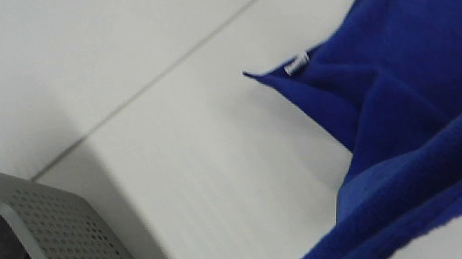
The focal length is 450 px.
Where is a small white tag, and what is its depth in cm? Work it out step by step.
Pixel: (301, 60)
Edges: (287, 73), (307, 55)
Size in pixels = sqrt((307 - 287)^2 + (73 - 55)^2) = 27 px
Actual size: about 2.9 cm
Depth = focal length * actual size / size in pixels = 450 * 2.9 / 27 = 48.3 cm
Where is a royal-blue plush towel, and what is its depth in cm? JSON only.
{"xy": [445, 88], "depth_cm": 43.6}
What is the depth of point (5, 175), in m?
0.41
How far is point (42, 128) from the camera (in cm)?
56.0
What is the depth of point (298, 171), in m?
0.47
